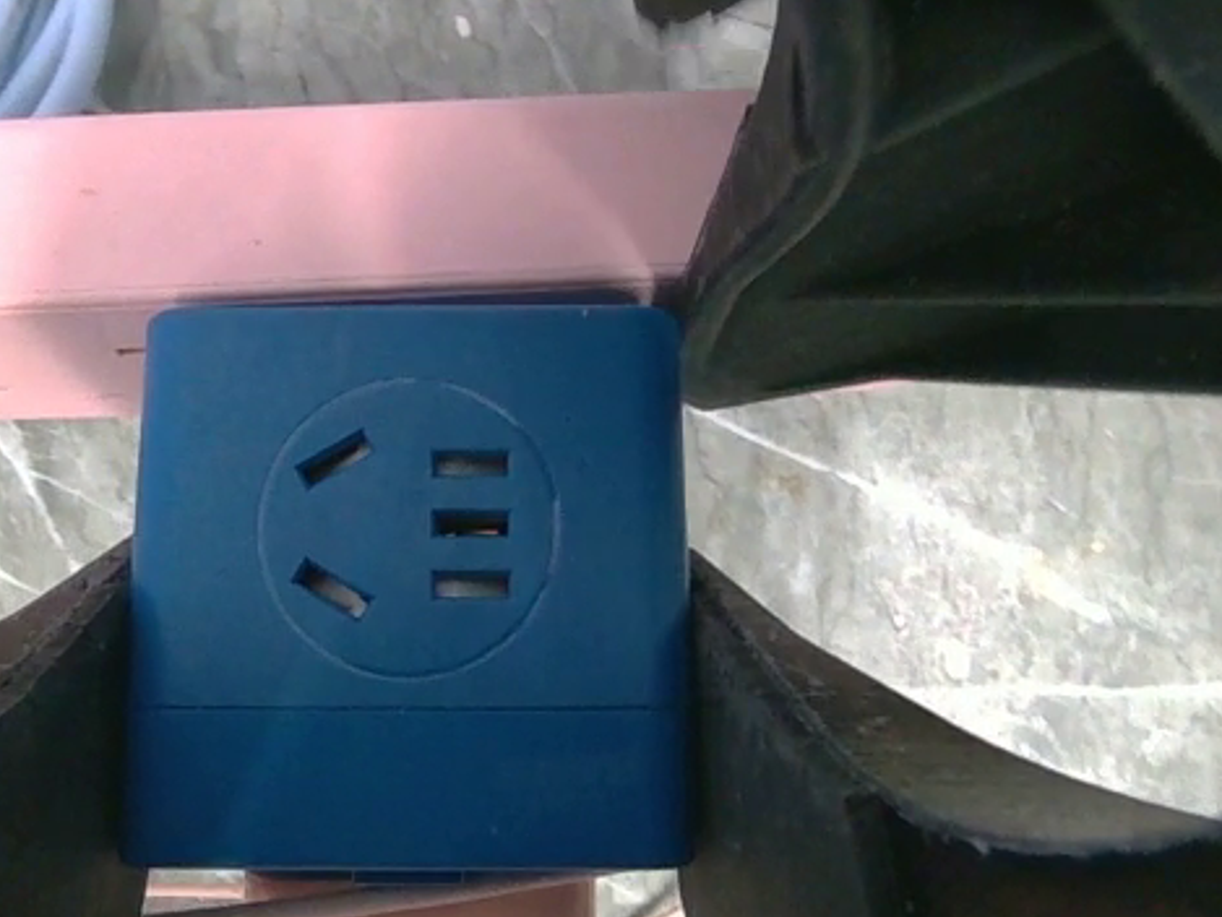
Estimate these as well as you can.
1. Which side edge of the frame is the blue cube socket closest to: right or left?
left
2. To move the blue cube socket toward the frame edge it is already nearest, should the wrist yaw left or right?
right
